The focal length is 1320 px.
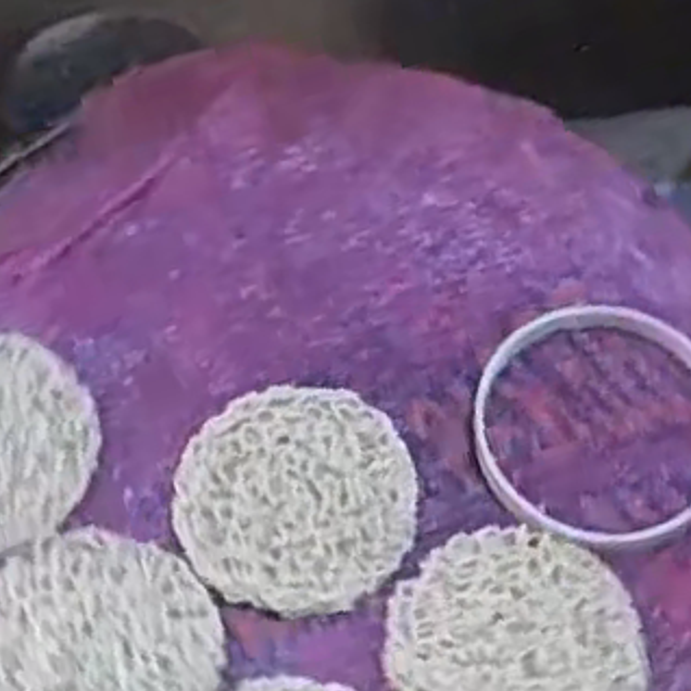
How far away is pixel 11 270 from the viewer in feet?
1.63

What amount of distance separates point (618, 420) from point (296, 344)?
11.8 centimetres

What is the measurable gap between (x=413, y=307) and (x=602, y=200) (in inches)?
3.25

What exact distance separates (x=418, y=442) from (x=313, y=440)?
0.04 meters

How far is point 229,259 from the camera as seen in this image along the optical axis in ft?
1.63

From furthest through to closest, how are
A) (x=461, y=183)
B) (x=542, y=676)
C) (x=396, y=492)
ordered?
(x=461, y=183) → (x=396, y=492) → (x=542, y=676)

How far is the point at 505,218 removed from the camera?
0.50 m

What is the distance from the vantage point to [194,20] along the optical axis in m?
0.76

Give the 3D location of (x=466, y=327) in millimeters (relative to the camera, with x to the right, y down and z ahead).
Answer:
(44, -7, 482)

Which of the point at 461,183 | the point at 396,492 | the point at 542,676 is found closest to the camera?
the point at 542,676

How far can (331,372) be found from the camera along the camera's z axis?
47.2 centimetres

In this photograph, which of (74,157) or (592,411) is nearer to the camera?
(592,411)

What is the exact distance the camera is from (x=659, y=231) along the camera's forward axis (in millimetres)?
488

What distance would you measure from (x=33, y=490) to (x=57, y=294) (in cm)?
8.3

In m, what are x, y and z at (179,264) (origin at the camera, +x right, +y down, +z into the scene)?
(-0.062, -0.030, 0.498)

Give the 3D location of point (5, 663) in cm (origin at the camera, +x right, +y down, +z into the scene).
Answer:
(-10.8, 10.1, 41.2)

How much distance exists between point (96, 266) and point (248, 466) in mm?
105

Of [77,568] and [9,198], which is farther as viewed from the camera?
[9,198]

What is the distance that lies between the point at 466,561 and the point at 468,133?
17.5 centimetres

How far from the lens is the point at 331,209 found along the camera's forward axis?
0.50 metres

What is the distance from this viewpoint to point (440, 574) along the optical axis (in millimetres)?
425

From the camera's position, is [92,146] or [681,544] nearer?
[681,544]

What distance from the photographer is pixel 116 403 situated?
468mm
